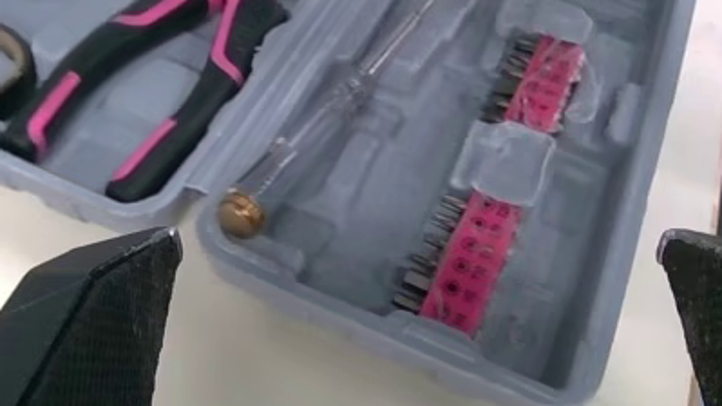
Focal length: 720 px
breadth of the pink bit strip at pixel x=538, y=104: 1.6 centimetres
range to the pink bit strip at pixel x=538, y=104: 24.5 centimetres
